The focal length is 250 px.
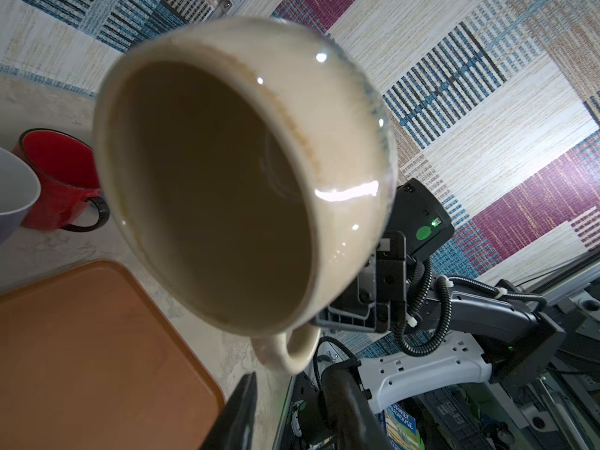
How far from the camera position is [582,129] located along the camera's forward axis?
0.558 meters

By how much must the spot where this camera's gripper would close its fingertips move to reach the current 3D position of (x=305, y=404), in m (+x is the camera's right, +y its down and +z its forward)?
(0.011, 0.243, 0.350)

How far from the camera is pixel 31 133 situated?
27.9cm

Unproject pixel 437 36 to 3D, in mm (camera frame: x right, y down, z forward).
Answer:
(313, -402, 565)

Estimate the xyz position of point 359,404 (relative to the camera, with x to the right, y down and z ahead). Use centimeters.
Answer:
(1.6, 4.6, 7.2)

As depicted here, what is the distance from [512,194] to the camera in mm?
610

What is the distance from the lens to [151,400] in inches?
11.90

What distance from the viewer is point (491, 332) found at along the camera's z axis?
347 millimetres

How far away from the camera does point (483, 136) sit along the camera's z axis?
1.942ft

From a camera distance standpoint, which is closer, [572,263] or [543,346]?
[543,346]

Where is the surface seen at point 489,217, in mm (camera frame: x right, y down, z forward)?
(467, -19, 630)

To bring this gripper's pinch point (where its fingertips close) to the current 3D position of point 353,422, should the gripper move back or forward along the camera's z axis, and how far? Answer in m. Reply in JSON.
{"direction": "back", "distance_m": 0.027}

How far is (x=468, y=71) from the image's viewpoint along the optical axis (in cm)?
56.9

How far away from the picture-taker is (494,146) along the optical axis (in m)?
0.593

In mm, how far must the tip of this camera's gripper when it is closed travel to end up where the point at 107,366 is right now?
306

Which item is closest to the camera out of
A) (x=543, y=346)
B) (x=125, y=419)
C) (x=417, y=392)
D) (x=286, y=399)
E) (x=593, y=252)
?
(x=125, y=419)

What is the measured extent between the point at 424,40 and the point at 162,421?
31.69 inches

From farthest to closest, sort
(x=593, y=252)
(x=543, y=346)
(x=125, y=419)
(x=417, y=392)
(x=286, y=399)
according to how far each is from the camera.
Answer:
(x=593, y=252) > (x=286, y=399) > (x=417, y=392) > (x=543, y=346) > (x=125, y=419)

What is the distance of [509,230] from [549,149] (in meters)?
0.188

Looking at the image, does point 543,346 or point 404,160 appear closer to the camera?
point 543,346

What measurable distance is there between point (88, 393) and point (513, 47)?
90.7cm

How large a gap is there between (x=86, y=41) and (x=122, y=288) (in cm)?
47.7

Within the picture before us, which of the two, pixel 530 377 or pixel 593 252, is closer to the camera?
pixel 530 377

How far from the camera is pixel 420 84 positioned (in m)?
0.592

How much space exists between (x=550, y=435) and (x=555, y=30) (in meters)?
0.856

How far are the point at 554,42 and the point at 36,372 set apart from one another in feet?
3.197

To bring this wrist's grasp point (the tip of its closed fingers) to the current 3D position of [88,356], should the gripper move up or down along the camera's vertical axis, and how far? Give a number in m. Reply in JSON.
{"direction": "down", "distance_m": 0.087}
